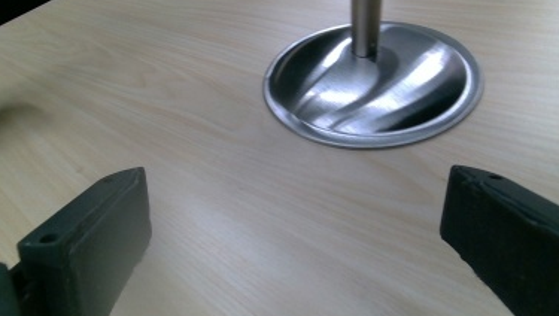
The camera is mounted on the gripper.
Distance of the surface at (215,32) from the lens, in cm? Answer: 32.3 cm
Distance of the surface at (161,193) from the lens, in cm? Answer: 19.4 cm
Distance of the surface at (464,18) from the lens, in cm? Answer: 26.4 cm
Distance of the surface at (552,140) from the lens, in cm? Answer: 17.4 cm
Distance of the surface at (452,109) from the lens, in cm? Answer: 19.5 cm
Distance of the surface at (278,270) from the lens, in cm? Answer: 15.1 cm
